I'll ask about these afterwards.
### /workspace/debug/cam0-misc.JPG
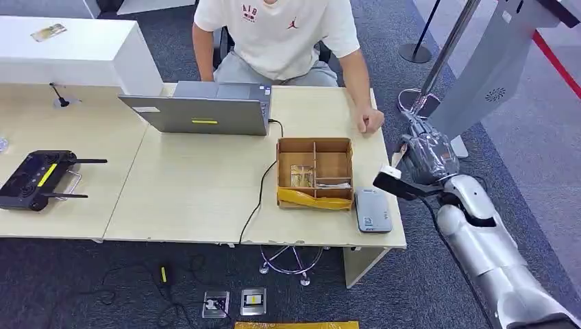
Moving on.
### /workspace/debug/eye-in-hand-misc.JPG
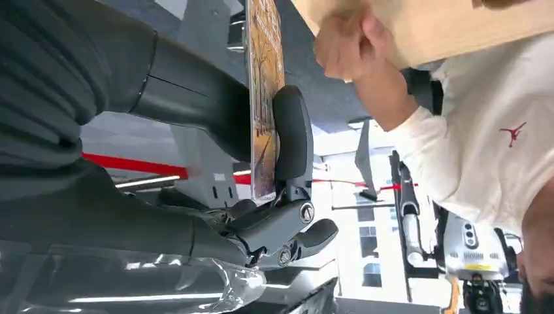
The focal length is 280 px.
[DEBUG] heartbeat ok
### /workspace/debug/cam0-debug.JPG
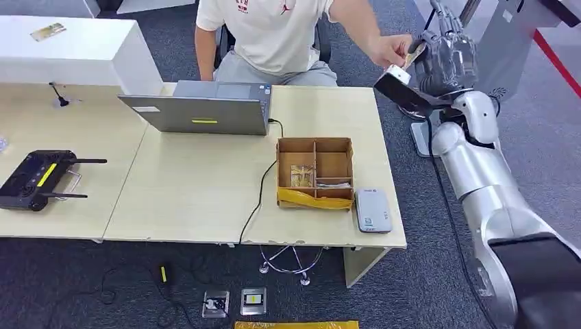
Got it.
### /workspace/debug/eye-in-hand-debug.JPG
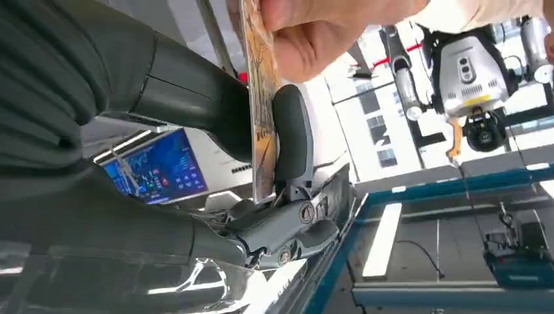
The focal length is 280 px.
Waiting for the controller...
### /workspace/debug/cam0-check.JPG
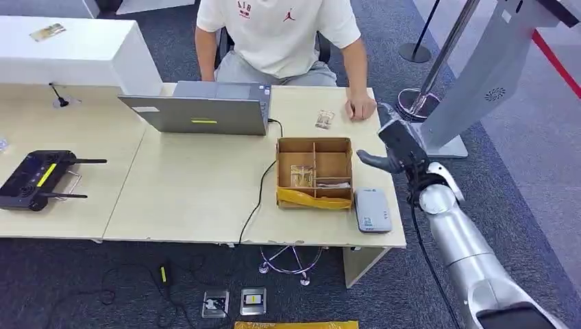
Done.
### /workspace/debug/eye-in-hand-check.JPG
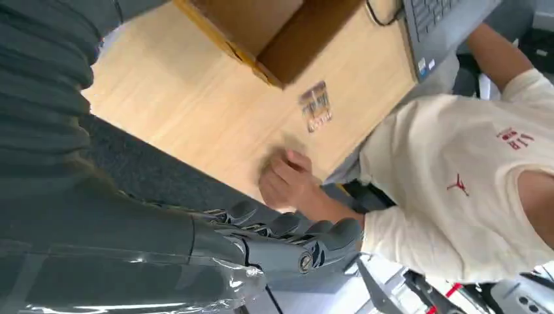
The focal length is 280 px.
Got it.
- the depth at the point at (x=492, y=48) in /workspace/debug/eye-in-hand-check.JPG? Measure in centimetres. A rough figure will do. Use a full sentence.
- The point at (x=492, y=48) in /workspace/debug/eye-in-hand-check.JPG is at a depth of 80 cm.
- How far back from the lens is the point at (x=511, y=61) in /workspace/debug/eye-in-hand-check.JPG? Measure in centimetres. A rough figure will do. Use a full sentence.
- The distance between the camera and the point at (x=511, y=61) in /workspace/debug/eye-in-hand-check.JPG comes out to 79 cm.
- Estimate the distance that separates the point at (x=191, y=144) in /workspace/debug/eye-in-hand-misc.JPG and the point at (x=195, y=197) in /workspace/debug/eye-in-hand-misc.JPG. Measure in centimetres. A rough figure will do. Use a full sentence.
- The actual distance between the point at (x=191, y=144) in /workspace/debug/eye-in-hand-misc.JPG and the point at (x=195, y=197) in /workspace/debug/eye-in-hand-misc.JPG is close to 21 cm.
